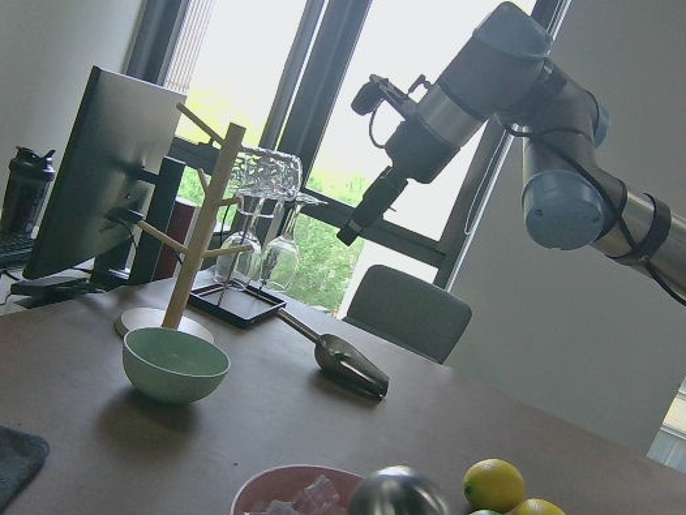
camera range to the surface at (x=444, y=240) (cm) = 272
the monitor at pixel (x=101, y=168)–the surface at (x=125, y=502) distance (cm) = 57
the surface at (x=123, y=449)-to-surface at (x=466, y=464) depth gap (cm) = 26
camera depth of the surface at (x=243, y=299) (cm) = 125
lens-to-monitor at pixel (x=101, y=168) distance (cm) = 96
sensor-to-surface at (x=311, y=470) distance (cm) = 53
